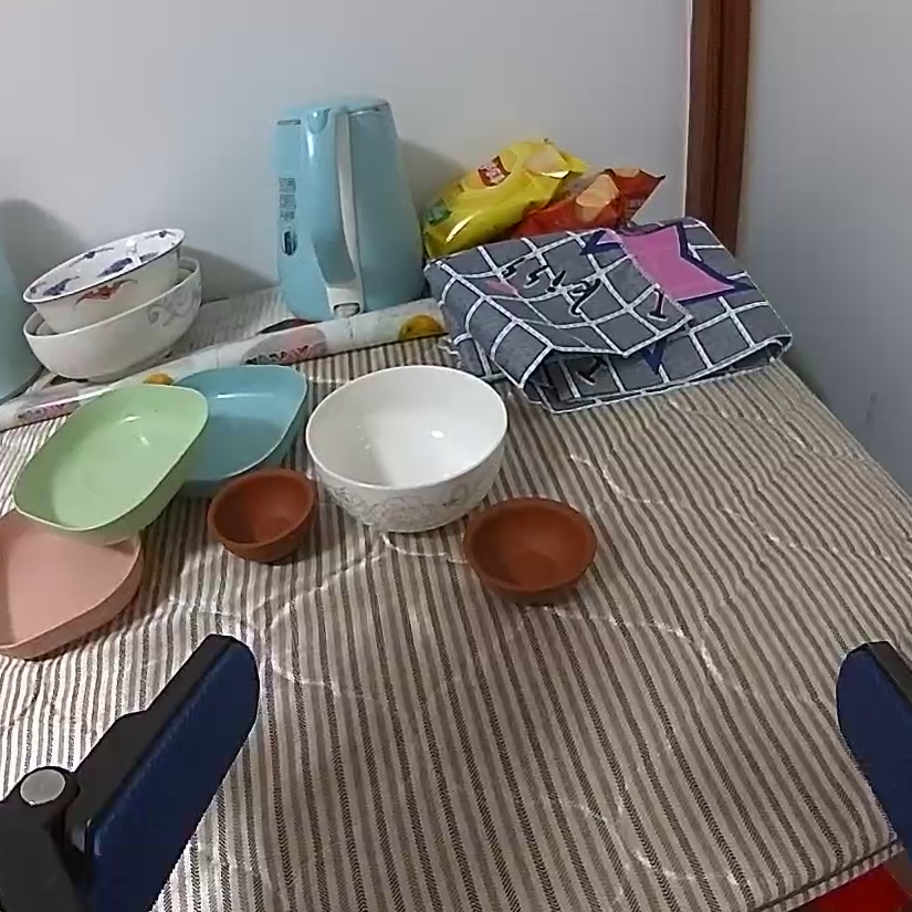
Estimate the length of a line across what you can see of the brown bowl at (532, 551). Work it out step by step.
True size: about 7.3 cm
Edge pixels: (463, 550), (596, 550)
Size in the image = 596 - 463 = 133 px
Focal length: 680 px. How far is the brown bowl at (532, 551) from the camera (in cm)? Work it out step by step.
Distance = focal length * true size / size in the image = 680 * 7.3 / 133 = 37.3 cm
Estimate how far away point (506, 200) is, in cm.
64.1
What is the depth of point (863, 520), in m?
0.413
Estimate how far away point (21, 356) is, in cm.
55.3
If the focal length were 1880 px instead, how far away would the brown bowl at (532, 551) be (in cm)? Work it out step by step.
Distance = focal length * true size / size in the image = 1880 * 7.3 / 133 = 103.2 cm
